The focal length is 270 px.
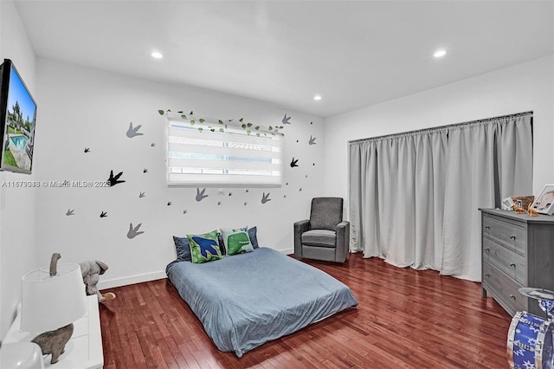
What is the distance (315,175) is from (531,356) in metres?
4.18

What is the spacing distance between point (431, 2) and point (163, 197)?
3.66 meters

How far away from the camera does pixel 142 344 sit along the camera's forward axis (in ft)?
7.34

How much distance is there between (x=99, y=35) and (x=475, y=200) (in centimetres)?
480

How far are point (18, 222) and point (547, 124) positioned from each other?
17.1ft

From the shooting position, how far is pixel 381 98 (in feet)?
14.5

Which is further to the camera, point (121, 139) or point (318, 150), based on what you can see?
point (318, 150)

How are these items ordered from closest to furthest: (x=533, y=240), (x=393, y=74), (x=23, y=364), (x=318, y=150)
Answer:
(x=23, y=364) → (x=533, y=240) → (x=393, y=74) → (x=318, y=150)

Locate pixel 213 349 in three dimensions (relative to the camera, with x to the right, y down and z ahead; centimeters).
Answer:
(-52, 134, 217)

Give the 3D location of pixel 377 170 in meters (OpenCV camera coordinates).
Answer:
(1.82, -0.26, 4.84)

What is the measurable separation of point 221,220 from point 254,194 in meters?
0.74

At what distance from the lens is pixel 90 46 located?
2.78 m

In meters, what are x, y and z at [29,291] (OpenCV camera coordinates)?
(-1.24, 0.53, 1.34)

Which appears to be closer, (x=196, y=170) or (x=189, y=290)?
(x=189, y=290)

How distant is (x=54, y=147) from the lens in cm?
310

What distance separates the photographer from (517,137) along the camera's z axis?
10.7 feet

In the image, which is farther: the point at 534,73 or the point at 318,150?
the point at 318,150

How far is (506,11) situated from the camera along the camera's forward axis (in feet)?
7.27

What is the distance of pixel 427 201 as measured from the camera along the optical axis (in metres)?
4.18

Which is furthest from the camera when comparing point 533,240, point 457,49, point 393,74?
point 393,74

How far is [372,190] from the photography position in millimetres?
4852

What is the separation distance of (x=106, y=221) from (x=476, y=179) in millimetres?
4878

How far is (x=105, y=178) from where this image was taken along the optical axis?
340 centimetres
